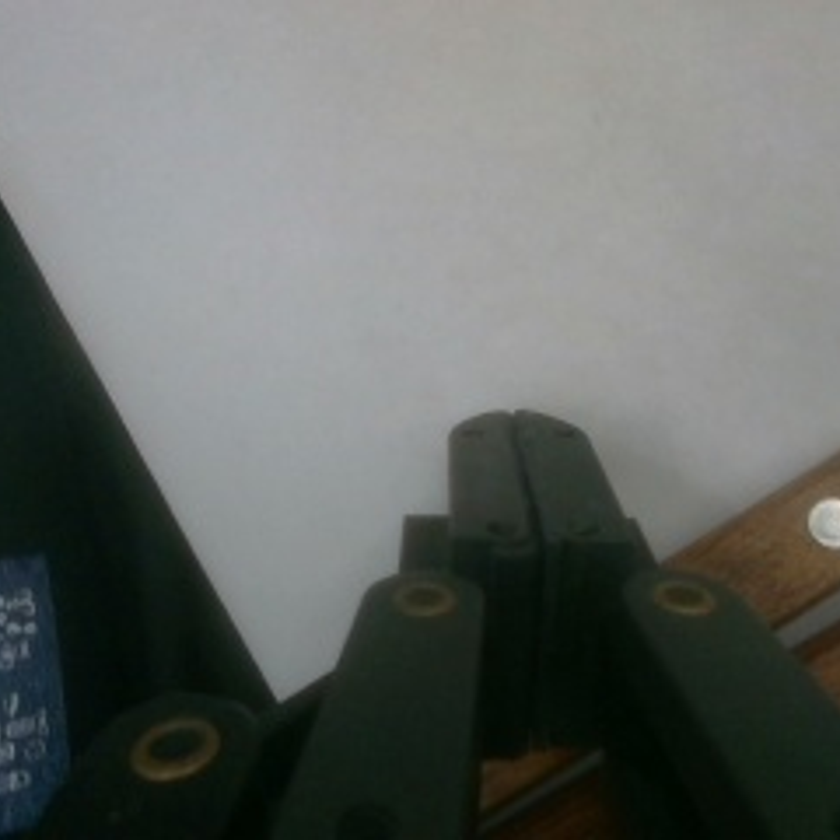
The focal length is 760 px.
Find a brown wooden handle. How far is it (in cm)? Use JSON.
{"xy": [761, 551], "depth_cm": 8.4}
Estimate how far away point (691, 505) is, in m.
0.108
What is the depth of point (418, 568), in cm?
7.9
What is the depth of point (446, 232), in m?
0.128
